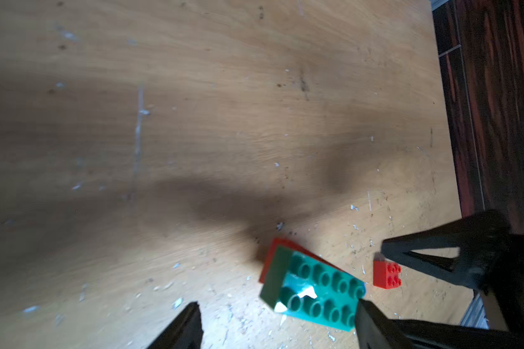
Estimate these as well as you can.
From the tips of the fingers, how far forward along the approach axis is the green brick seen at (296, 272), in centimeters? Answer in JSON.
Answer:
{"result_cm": 3.3}
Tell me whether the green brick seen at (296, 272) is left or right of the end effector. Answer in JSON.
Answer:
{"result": "right"}
